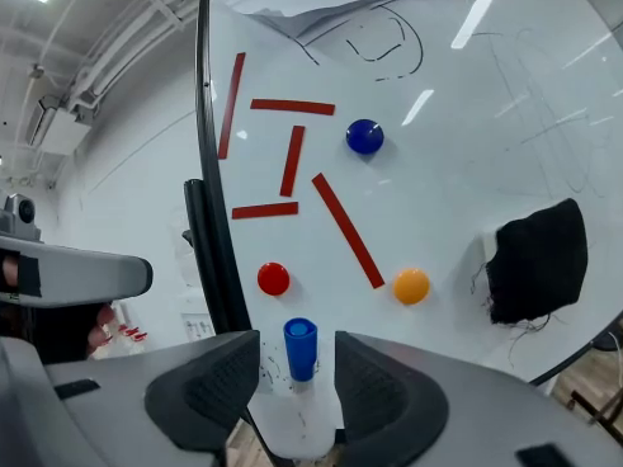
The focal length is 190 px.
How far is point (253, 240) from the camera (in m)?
0.173
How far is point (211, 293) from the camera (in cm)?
17.8
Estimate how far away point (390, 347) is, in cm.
7.2
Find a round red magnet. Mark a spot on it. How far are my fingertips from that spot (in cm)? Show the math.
Where the fingertips would meet: at (280, 327), depth ≈ 10.7 cm
Round red magnet: at (272, 277), depth ≈ 16.3 cm
Forward = object depth − fingertip depth = 16.3 − 10.7 = 5.6 cm
Right of the fingertips ≈ -1.1 cm
Down from the fingertips ≈ -1.8 cm
Straight-line distance = √(forward² + right² + down²) = √(5.6² + (-1.1)² + (-1.8)²) = 6.0 cm
